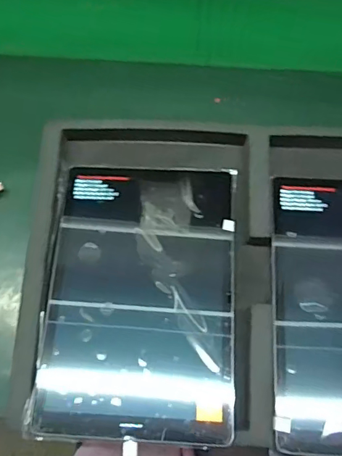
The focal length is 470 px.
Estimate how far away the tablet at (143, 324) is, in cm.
42.8
